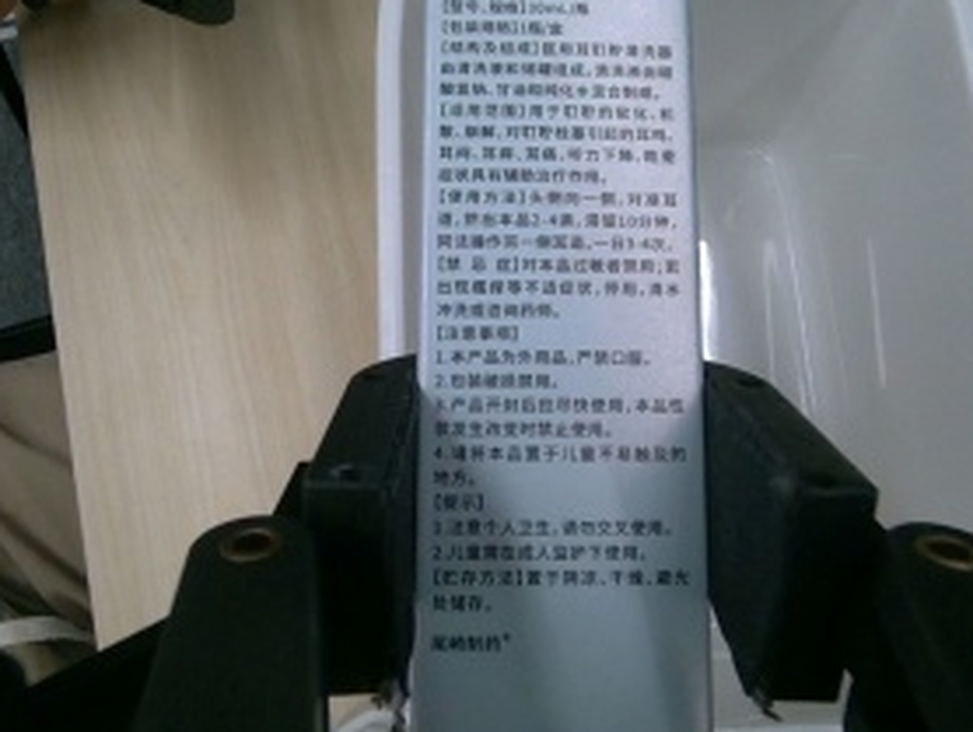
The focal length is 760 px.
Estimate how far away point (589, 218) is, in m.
0.082
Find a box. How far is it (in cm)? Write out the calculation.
Position in the image: (554, 292)
Edges: (418, 360), (701, 360)
Size in pixels = 701 - 418 = 283 px
Actual size ≈ 3.0 cm
Depth = focal length × actual size / size in pixels = 760 × 3.0 / 283 = 8.1 cm
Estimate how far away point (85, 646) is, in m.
0.415
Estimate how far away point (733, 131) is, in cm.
34.1
